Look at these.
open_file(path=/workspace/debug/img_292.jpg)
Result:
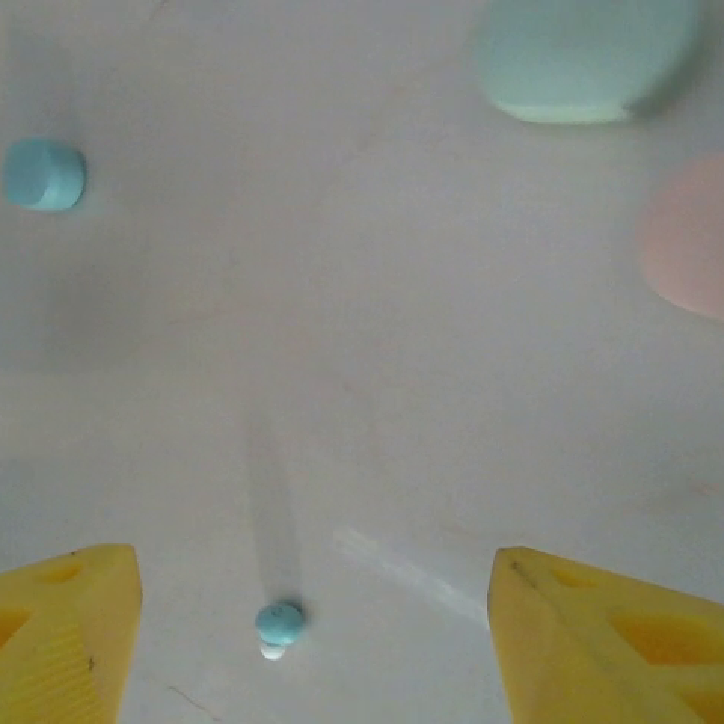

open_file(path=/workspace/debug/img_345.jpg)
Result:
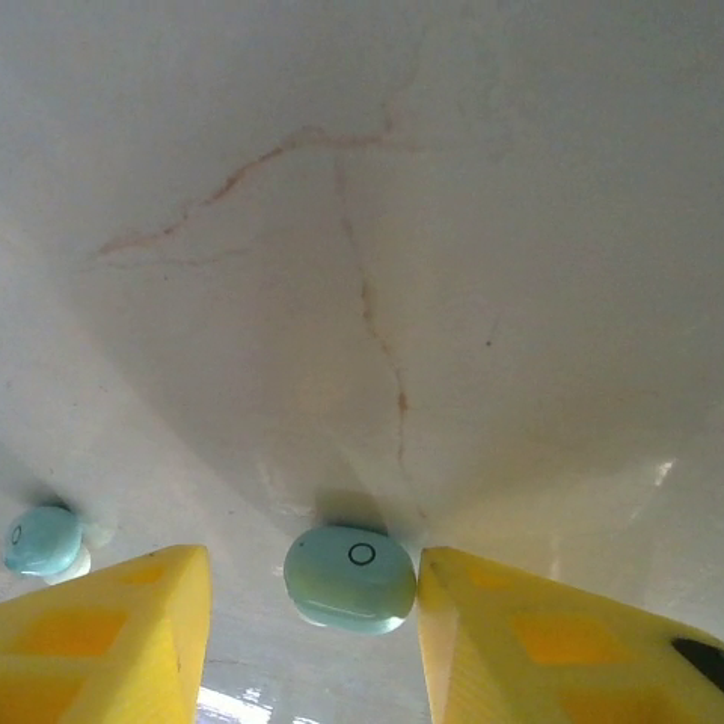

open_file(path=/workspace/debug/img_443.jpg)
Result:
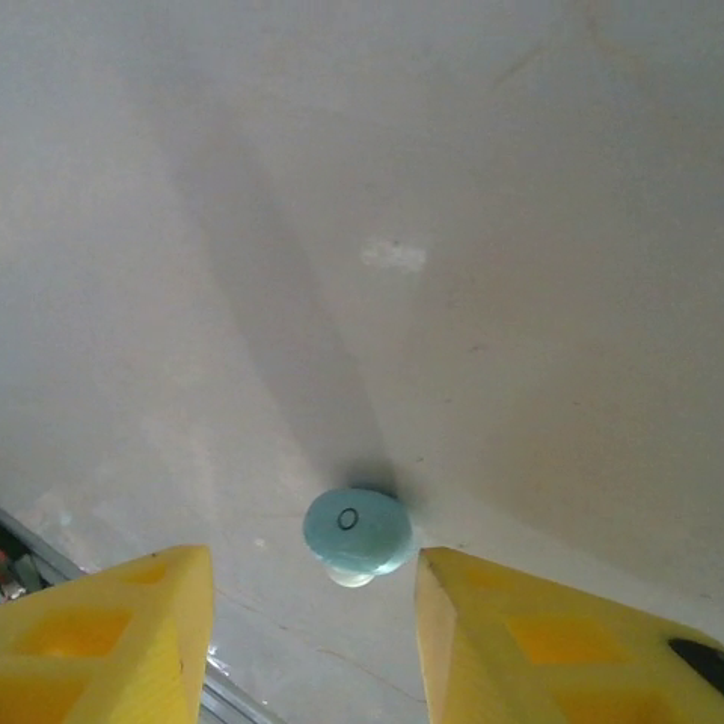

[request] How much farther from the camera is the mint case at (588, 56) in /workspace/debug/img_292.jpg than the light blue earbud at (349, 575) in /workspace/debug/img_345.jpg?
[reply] 66 millimeters
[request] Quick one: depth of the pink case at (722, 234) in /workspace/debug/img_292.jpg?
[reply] 141 millimeters
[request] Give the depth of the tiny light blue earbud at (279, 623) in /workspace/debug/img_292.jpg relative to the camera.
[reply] 248 millimeters
